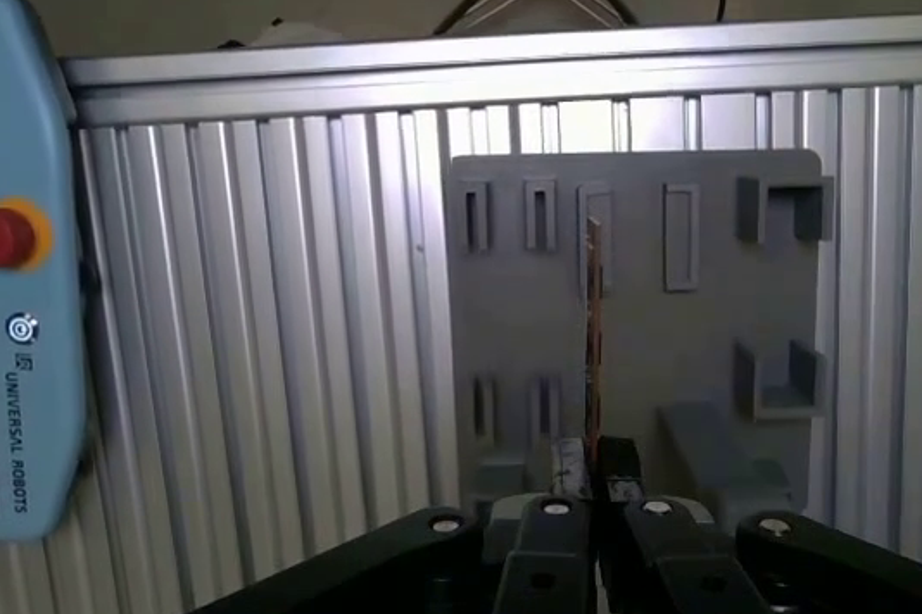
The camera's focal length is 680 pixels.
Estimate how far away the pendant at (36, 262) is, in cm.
36.2
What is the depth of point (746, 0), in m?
1.106
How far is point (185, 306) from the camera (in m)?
0.392
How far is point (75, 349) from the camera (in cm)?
35.8
